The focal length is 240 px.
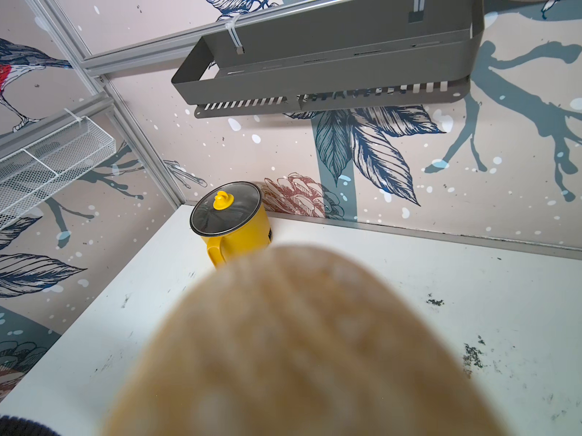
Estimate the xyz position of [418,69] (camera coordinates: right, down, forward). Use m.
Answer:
(0.130, -0.141, 0.245)

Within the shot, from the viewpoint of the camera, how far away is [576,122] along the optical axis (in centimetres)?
34.6

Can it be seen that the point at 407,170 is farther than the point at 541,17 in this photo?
Yes

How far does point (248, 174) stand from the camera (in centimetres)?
69.2

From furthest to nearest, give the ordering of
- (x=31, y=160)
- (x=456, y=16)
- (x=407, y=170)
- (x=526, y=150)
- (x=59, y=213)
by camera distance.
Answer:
(x=59, y=213)
(x=31, y=160)
(x=407, y=170)
(x=526, y=150)
(x=456, y=16)

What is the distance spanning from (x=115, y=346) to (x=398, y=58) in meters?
0.701

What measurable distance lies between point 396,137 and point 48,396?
0.835m

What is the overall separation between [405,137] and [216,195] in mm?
434

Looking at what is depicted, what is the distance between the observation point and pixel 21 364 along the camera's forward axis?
0.595 metres

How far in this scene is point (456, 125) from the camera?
0.413 metres

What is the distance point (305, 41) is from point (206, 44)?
0.601ft

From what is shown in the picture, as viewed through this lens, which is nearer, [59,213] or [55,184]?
[55,184]

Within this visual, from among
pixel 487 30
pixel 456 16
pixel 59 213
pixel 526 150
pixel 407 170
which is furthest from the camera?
pixel 59 213

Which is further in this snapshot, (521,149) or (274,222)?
(274,222)

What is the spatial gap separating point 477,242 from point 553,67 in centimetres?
30.3

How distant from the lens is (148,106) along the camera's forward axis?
0.667m

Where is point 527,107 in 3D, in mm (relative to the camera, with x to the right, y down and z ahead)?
(356, -156, 357)

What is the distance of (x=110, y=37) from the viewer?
0.557 metres

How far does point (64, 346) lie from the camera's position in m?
0.573

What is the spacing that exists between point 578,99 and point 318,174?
1.417 ft

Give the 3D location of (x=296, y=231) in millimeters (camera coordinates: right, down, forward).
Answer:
(16, 32, 638)

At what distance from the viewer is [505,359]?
0.363m

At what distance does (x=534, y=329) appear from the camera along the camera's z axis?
37.7 centimetres
